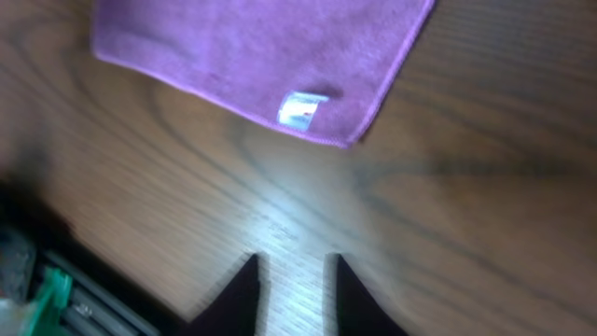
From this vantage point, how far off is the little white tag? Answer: About 0.19 m.
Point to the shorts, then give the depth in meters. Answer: Shorts not visible.
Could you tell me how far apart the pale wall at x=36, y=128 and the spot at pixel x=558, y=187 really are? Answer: Not in frame.
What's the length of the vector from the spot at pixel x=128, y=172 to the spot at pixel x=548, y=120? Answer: About 0.30 m.
